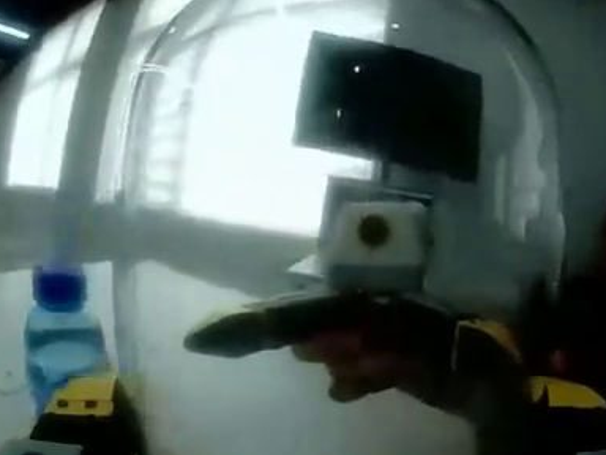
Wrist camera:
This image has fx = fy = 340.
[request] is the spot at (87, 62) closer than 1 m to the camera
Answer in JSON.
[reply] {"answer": false}
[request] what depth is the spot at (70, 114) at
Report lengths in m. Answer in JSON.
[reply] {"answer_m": 2.24}
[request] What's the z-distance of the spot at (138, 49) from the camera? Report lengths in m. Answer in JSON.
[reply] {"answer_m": 1.92}
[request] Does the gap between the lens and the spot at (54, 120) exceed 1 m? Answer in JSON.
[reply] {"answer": true}
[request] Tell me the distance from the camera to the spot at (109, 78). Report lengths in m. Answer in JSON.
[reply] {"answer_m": 2.03}
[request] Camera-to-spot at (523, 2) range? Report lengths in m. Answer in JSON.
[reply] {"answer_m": 0.97}
